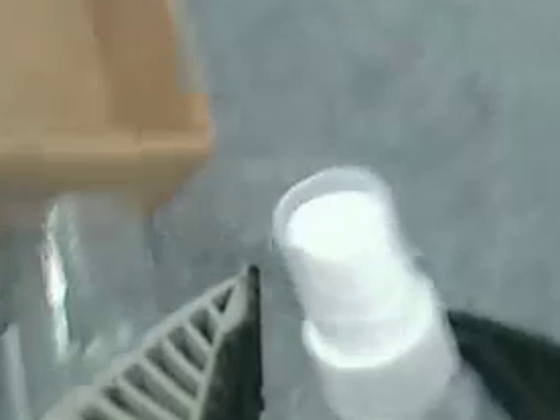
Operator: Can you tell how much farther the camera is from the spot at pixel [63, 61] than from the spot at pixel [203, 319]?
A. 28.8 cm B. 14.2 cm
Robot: A
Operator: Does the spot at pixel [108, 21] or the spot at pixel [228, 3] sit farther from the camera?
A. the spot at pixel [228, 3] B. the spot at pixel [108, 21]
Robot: A
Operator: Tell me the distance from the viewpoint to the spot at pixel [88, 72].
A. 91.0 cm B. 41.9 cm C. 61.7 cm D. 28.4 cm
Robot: B
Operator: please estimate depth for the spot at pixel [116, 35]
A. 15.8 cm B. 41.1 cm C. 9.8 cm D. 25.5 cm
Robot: B
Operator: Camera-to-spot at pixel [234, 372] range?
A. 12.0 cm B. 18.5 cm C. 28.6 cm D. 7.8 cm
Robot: A
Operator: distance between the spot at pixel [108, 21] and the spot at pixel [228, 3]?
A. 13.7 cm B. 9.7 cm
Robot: B
